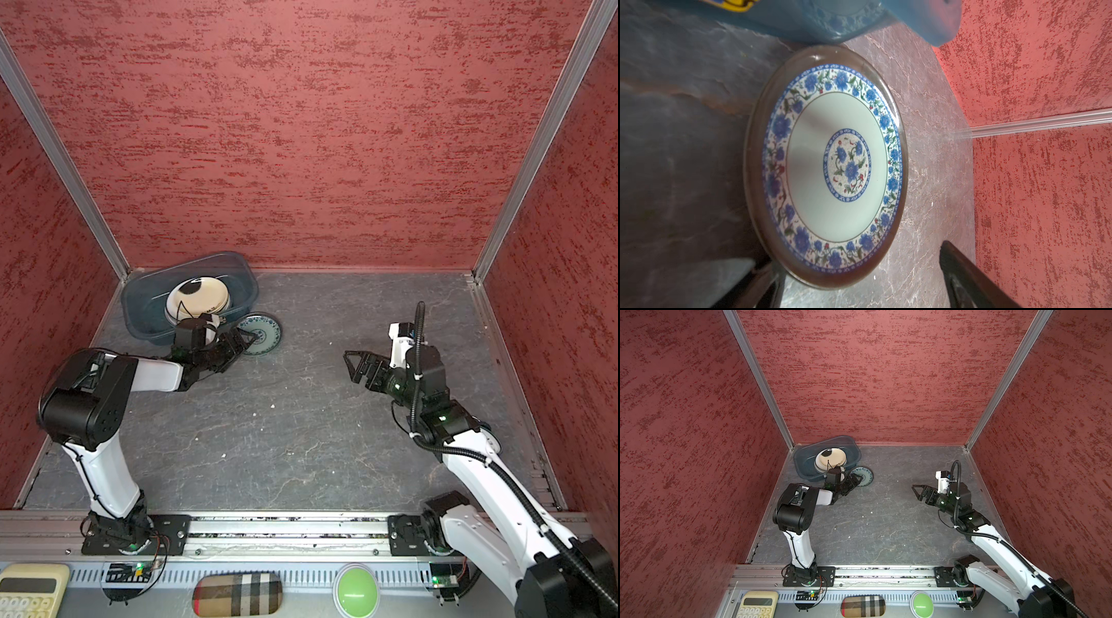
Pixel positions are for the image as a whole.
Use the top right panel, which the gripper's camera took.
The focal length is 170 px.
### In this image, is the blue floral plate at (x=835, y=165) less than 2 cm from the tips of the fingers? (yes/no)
No

